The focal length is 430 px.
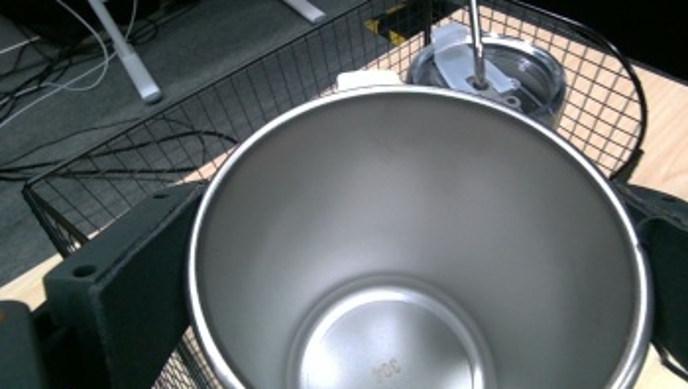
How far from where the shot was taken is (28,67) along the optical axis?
72.36 inches

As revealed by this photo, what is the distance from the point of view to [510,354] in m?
0.10

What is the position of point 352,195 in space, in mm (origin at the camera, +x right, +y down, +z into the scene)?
(2, 0, 110)

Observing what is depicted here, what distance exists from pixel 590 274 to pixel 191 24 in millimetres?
2113

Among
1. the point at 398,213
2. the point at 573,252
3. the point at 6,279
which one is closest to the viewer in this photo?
the point at 573,252

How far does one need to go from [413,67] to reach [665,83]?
0.38 metres

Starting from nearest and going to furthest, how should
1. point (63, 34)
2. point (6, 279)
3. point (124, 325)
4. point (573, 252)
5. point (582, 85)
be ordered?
point (124, 325), point (573, 252), point (582, 85), point (6, 279), point (63, 34)

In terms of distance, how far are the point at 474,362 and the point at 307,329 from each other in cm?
4.3

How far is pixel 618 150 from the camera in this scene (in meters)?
0.40

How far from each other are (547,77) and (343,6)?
177.2cm

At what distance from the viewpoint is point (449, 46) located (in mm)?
245

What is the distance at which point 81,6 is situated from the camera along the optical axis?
1.67m

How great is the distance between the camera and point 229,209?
90 millimetres

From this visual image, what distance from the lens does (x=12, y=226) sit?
1.29 meters

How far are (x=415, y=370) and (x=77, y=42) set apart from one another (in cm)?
214.5

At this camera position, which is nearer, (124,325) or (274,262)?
(124,325)

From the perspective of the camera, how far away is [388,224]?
117 mm

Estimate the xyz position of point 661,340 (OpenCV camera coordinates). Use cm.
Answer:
(5.8, 2.7, 7.5)

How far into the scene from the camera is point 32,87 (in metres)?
1.74

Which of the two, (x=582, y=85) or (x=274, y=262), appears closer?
(x=274, y=262)

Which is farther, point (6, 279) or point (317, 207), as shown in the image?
point (6, 279)

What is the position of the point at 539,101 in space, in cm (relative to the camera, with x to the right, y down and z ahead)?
(10.3, -4.9, 21.6)

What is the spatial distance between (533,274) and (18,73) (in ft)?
7.49
